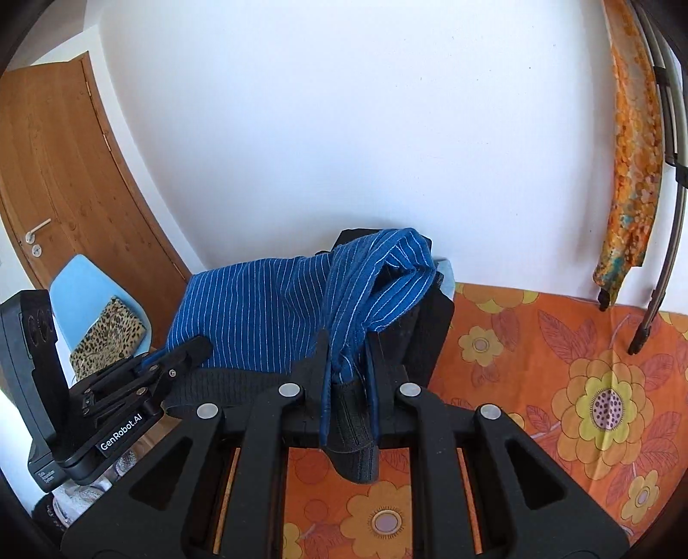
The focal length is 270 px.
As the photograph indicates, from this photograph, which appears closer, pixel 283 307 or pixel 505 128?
pixel 283 307

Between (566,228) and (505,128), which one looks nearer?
(505,128)

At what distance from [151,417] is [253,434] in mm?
101

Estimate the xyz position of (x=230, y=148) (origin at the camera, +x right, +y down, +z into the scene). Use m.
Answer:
(-0.289, -0.308, 0.571)

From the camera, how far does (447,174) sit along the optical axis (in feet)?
1.094

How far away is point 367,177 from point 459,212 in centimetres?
16.0

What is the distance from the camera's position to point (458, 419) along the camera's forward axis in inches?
2.55

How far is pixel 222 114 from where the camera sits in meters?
0.501

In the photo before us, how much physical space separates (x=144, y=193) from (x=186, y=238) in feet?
1.327

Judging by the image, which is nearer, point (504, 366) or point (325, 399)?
point (325, 399)

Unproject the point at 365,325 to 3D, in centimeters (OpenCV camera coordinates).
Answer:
(0.8, 2.3, 10.9)

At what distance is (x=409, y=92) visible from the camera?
28.0cm

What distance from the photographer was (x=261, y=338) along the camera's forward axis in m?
0.156

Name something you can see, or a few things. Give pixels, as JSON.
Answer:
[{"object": "light blue chair", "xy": [86, 288]}, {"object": "patterned scarf", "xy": [637, 164]}, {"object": "wooden door", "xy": [65, 194]}]

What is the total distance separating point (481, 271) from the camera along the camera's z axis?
1.319ft

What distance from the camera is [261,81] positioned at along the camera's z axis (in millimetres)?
383

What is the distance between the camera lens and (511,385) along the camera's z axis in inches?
10.42

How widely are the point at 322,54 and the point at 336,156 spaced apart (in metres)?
0.180
